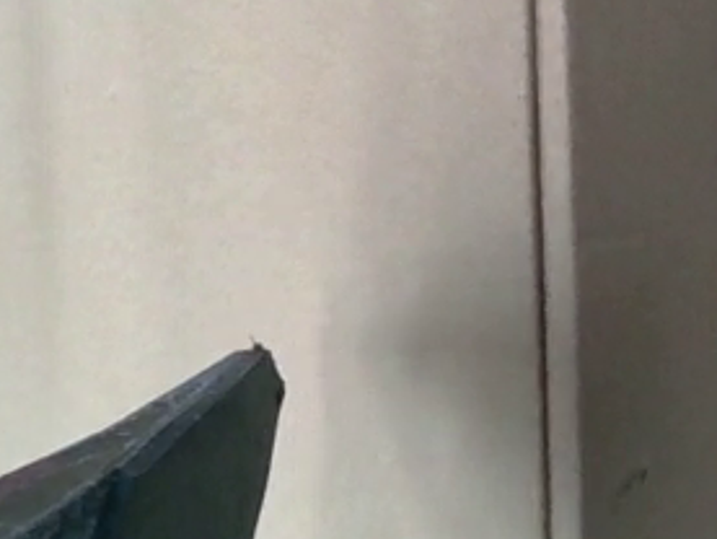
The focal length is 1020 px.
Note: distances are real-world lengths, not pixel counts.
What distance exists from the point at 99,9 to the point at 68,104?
22 mm

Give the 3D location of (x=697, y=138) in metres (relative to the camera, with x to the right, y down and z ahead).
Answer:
(0.056, -0.022, 0.162)

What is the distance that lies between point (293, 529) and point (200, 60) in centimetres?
8.3

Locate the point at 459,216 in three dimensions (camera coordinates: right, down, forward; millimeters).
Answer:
(15, -8, 147)

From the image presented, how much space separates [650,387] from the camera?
0.500 feet

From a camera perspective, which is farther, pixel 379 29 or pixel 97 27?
pixel 97 27

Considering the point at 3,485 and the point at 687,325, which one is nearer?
the point at 3,485

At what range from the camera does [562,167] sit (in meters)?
0.14

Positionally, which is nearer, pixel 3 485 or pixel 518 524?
pixel 3 485

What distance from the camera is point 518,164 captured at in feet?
0.46

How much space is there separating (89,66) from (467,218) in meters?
0.10

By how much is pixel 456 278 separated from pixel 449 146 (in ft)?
0.06

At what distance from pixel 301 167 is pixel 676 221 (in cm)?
6.2

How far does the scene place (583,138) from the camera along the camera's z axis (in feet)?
0.45

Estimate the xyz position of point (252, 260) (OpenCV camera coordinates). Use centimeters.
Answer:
(-1.8, -0.2, 18.1)

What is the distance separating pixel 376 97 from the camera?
0.16 metres

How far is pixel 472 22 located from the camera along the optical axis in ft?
0.47

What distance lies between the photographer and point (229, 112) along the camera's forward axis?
182mm

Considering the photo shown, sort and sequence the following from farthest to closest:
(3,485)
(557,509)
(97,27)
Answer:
1. (97,27)
2. (557,509)
3. (3,485)

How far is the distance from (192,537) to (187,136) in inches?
3.57

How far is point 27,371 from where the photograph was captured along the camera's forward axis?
0.24 meters

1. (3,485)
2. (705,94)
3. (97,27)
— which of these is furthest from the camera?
(97,27)

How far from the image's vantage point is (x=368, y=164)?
159mm
